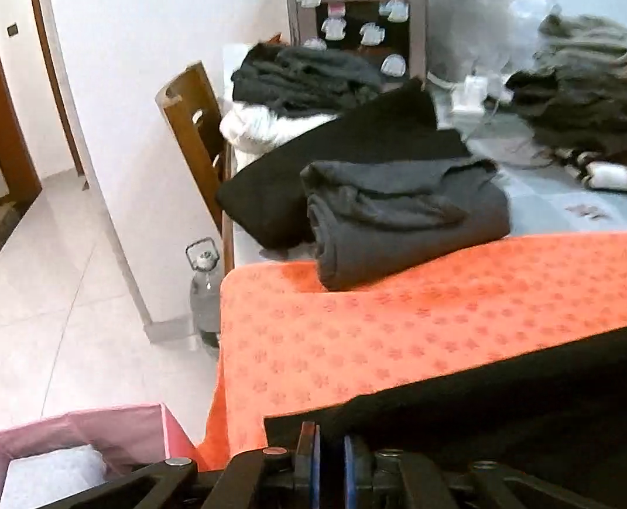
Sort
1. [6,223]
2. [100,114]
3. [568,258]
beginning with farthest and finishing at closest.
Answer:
1. [6,223]
2. [100,114]
3. [568,258]

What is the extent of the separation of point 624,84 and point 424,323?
44.2 centimetres

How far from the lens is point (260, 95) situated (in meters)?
0.563

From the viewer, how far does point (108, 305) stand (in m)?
1.684

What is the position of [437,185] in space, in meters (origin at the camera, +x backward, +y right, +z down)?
(-0.404, 0.116, -0.068)

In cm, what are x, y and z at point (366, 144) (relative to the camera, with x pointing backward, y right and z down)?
(-51.7, 6.3, -13.5)

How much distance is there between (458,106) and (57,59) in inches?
38.24

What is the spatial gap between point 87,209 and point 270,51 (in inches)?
92.75

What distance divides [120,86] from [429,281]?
3.221 feet

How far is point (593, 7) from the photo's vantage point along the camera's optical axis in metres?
1.030

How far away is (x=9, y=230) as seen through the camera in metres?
2.507

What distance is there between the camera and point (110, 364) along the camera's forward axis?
1.411 m

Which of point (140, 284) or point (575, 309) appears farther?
point (140, 284)

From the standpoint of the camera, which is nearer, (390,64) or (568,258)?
(568,258)

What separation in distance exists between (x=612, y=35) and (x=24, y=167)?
3620mm

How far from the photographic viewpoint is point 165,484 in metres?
0.078

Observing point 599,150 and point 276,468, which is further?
point 599,150

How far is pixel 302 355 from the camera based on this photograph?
0.333 m

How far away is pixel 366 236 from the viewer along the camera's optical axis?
376mm

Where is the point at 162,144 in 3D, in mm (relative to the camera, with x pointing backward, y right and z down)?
(-1117, -406, -309)

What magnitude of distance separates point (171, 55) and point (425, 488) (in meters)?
1.134

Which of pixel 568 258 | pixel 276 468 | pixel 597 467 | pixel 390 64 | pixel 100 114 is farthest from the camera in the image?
pixel 100 114

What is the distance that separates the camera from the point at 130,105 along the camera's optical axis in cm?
104.1
